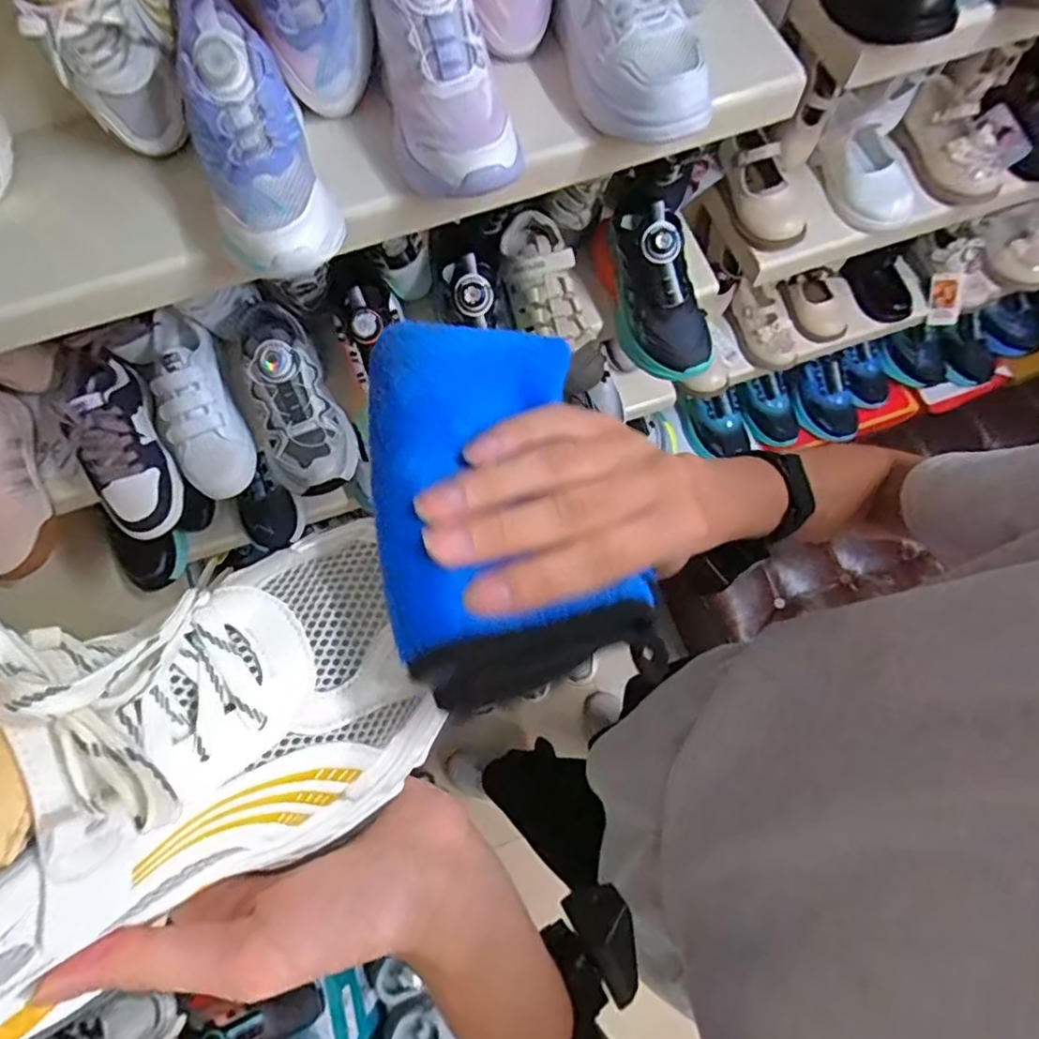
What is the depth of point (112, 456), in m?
0.67
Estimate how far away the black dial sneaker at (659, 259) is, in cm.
73.8
